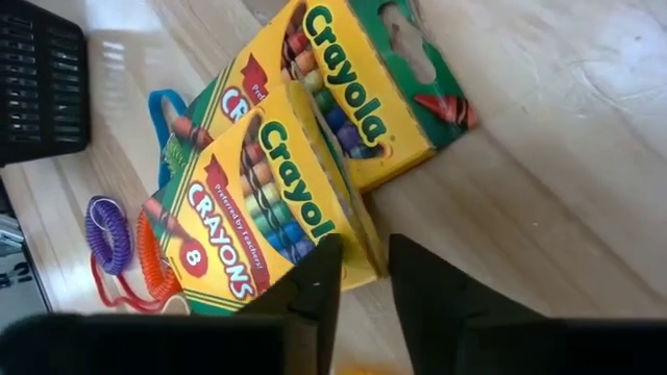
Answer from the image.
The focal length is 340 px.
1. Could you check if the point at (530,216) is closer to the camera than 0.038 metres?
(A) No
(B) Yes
A
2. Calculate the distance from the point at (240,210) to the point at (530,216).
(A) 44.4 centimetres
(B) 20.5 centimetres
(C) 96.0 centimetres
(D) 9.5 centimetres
D
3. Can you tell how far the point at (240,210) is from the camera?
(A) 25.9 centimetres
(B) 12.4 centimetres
B
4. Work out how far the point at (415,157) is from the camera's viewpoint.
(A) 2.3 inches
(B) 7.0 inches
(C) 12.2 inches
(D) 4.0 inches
D
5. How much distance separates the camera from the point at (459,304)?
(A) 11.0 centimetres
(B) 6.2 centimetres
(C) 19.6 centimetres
B
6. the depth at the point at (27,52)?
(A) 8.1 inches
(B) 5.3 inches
A
